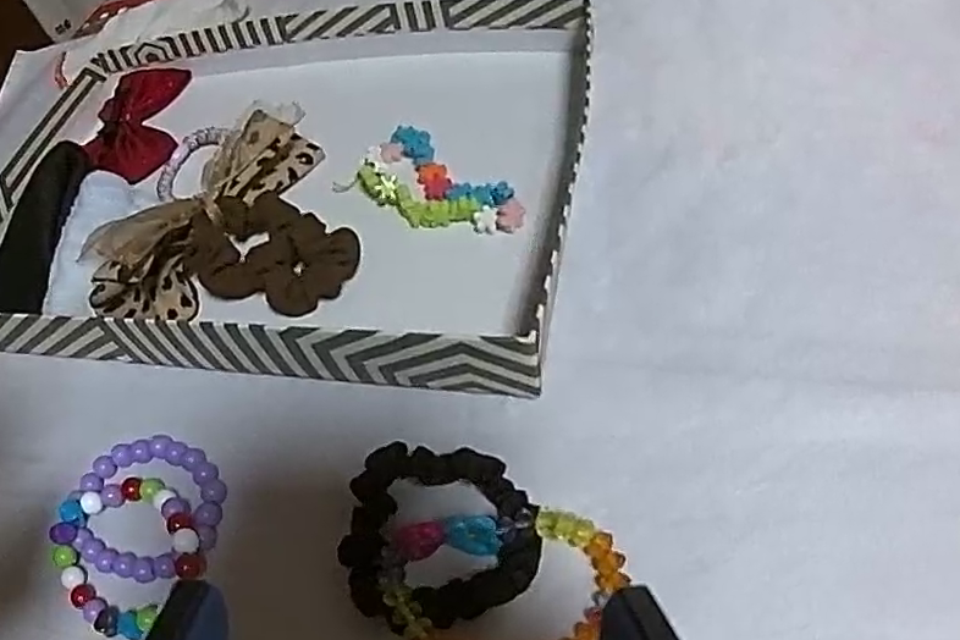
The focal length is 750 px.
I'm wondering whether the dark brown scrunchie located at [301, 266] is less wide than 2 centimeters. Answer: No
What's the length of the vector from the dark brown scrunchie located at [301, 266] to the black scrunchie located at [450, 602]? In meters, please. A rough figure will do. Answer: The 3D distance between the dark brown scrunchie located at [301, 266] and the black scrunchie located at [450, 602] comes to 0.16 meters.
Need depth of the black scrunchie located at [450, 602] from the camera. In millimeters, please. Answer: In this image, the depth of the black scrunchie located at [450, 602] is roughly 225 millimeters.
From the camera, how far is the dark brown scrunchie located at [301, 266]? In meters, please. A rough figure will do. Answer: From the viewpoint of this photo, the dark brown scrunchie located at [301, 266] is 0.31 meters away.
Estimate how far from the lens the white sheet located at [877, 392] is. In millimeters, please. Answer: From the lens, the white sheet located at [877, 392] is about 233 millimeters away.
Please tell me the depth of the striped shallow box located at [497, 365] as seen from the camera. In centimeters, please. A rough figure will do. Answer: From the viewpoint of this photo, the striped shallow box located at [497, 365] is 25 centimeters away.
